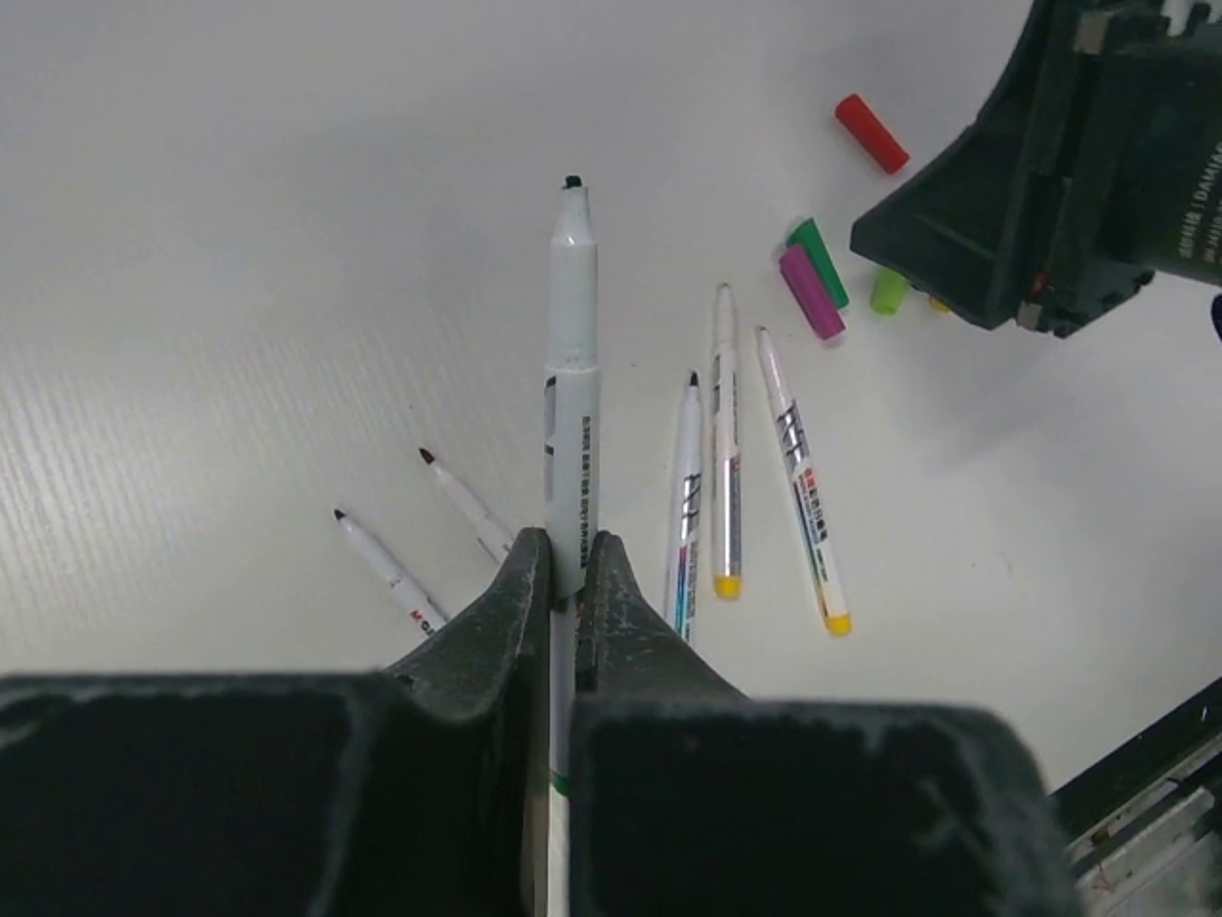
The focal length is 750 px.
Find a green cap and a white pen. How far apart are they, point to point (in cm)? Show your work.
Green cap: pixel (808, 237), depth ~ 32.7 cm
White pen: pixel (795, 453), depth ~ 30.8 cm
Difference across the image ~ 9.6 cm
Depth difference = 32.7 - 30.8 = 1.9 cm
Distance = sqrt(difference across the image**2 + depth difference**2) = sqrt(9.6**2 + 1.9**2) = 9.8 cm
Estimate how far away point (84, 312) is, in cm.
24.8
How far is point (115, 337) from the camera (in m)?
0.25
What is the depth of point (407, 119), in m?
0.29
